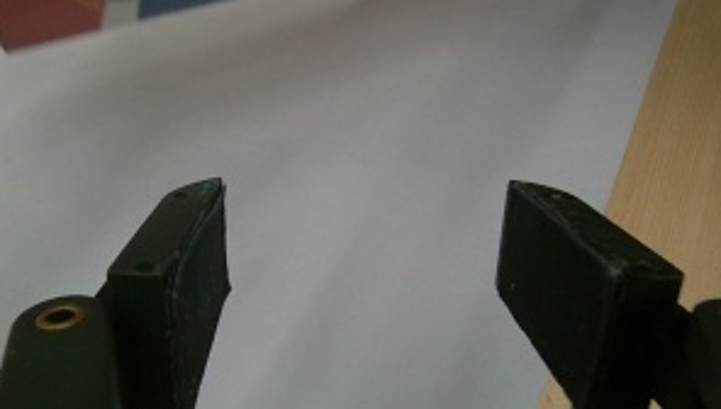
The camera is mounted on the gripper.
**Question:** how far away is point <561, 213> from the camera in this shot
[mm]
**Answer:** approx. 91 millimeters

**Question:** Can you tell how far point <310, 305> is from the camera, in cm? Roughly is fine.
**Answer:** approx. 19 centimeters

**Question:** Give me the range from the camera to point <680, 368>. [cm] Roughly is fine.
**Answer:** approx. 7 centimeters

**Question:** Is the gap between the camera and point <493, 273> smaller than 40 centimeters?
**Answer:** yes

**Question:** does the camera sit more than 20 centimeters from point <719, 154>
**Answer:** yes

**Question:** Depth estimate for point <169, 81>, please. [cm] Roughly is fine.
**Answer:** approx. 22 centimeters

